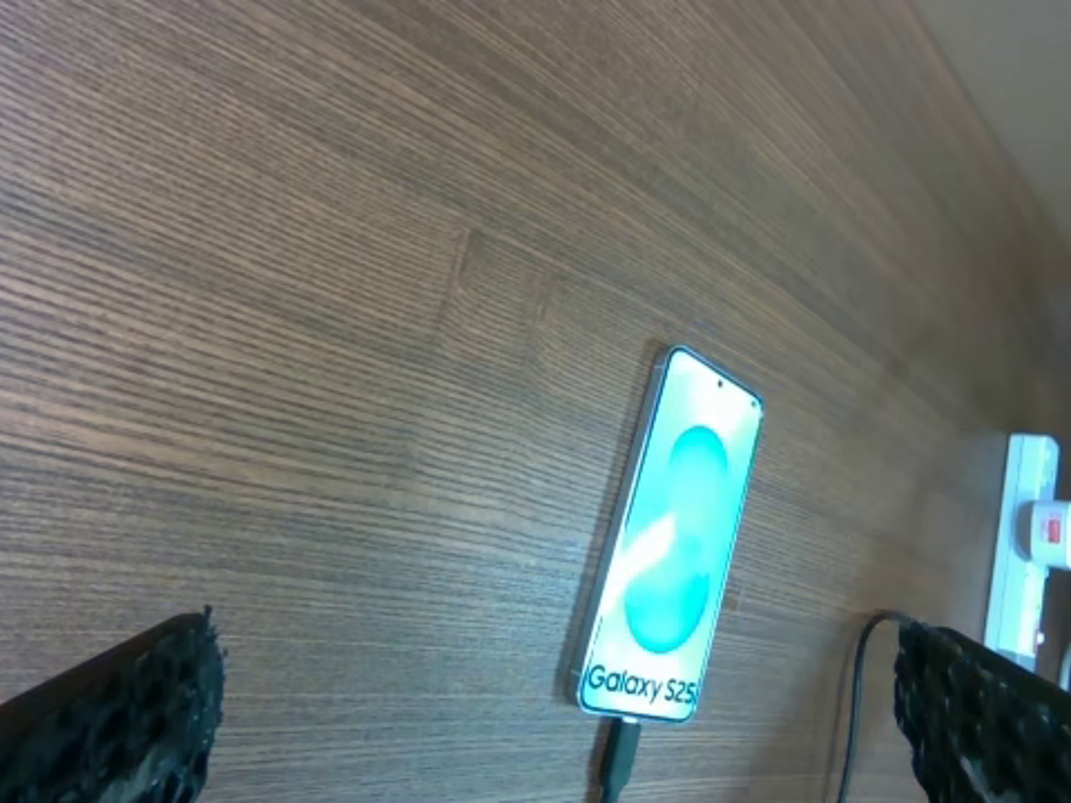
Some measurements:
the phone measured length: 145 millimetres.
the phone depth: 306 millimetres.
